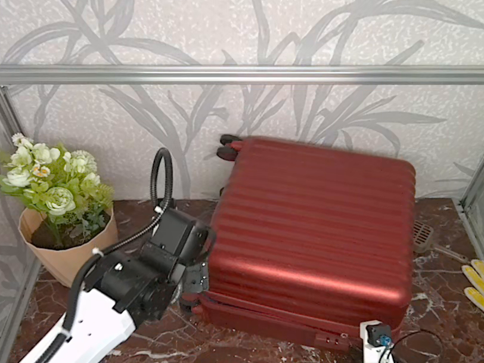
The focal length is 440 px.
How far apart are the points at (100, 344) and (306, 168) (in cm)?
63.8
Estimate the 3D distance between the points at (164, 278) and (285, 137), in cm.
69.9
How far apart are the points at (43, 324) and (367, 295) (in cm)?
71.3
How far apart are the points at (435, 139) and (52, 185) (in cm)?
92.1
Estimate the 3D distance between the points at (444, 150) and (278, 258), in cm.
62.6
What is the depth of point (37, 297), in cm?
104.1
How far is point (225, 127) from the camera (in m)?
1.097
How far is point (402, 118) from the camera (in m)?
1.084
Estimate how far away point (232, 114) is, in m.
1.065
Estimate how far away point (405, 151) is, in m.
1.157
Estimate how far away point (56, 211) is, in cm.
84.6
